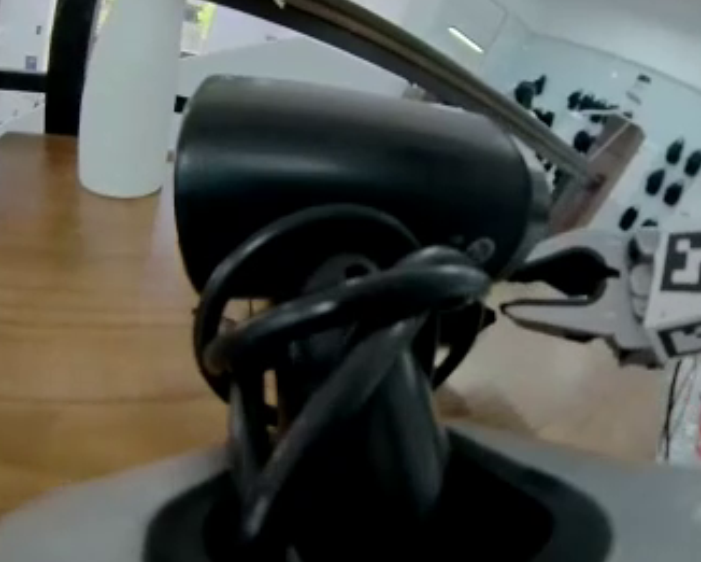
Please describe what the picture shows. A black cylindrical object with a thick black cable looped around its support fills the middle of the view, with a wooden surface and a white cylinder to the left, a gripper-like part with a black-and-white marker to the right, and dark items on a pale wall behind.
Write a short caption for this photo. Black cylindrical device with looped cable
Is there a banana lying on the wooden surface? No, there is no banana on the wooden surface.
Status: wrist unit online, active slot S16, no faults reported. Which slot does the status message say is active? S16
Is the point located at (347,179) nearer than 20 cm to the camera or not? Yes
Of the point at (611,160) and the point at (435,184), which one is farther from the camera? The point at (611,160)
